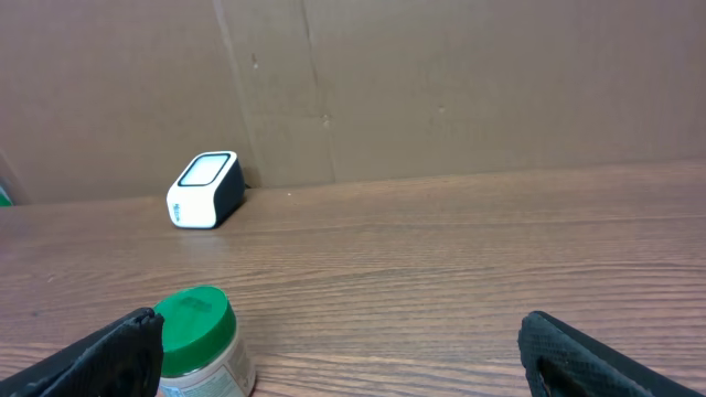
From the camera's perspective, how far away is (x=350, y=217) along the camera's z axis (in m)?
0.536

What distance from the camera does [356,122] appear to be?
60.9cm

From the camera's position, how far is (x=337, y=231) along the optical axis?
508 millimetres

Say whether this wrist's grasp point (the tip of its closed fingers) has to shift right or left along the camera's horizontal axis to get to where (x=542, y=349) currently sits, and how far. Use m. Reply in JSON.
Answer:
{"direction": "right", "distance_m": 0.046}

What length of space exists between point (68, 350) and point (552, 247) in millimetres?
442

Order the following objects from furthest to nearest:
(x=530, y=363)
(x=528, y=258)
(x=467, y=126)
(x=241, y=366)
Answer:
(x=467, y=126) > (x=528, y=258) > (x=241, y=366) > (x=530, y=363)

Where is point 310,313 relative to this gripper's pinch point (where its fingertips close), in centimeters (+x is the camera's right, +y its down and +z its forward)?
(-4.0, 8.5, 27.1)

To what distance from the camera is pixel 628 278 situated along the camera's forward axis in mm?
346

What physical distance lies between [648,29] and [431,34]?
0.943 feet

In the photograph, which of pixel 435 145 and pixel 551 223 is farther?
pixel 435 145

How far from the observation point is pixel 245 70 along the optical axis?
0.600m

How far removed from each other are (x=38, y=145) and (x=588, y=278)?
101.6cm

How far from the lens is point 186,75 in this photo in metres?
0.624

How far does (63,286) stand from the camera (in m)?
0.480

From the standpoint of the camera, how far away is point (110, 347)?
74 mm

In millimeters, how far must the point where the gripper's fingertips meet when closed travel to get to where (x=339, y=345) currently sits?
250

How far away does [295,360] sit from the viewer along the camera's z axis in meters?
0.317

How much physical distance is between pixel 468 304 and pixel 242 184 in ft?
1.421

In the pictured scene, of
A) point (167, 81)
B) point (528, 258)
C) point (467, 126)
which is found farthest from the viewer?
point (167, 81)

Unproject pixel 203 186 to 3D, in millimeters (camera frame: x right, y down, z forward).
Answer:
(-229, -16, 560)

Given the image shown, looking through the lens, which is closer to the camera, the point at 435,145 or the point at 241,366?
the point at 241,366

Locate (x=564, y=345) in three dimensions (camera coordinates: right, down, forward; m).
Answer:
(0.046, 0.032, 0.076)

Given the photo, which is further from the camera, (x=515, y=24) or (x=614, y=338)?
(x=515, y=24)

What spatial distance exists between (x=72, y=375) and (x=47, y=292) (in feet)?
1.792

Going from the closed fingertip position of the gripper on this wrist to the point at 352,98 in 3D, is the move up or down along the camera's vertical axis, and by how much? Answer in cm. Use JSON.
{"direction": "up", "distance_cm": 19.7}

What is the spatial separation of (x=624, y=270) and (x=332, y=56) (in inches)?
18.63

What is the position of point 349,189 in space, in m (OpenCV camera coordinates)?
(-0.001, -0.014, 0.634)
